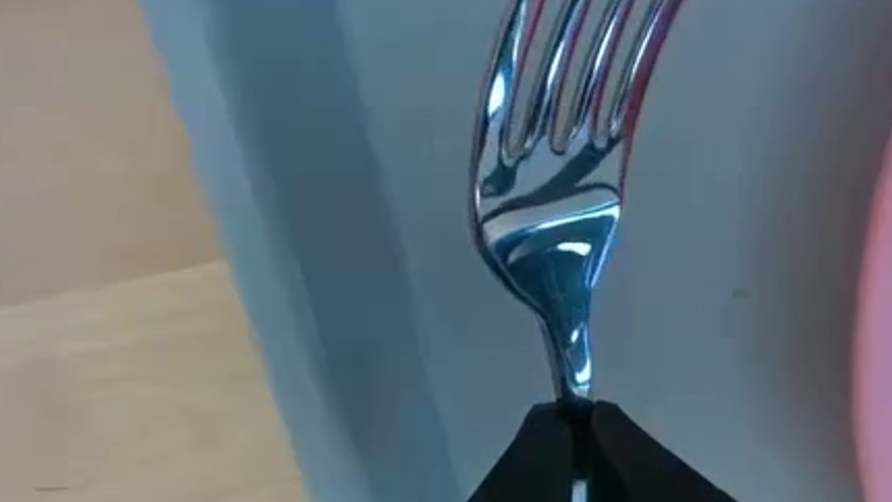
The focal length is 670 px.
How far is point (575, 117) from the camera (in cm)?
10.2
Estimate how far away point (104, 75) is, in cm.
10.8
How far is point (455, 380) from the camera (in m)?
0.12
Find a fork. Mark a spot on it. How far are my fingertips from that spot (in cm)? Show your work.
Where the fingertips would meet: at (568, 438), depth ≈ 11.0 cm
Fork: at (548, 166), depth ≈ 10.3 cm
Forward = object depth − fingertip depth = 10.3 − 11.0 = -0.7 cm
Right of the fingertips ≈ -0.4 cm
Down from the fingertips ≈ -4.2 cm
Straight-line distance = √(forward² + right² + down²) = √((-0.7)² + (-0.4)² + (-4.2)²) = 4.3 cm
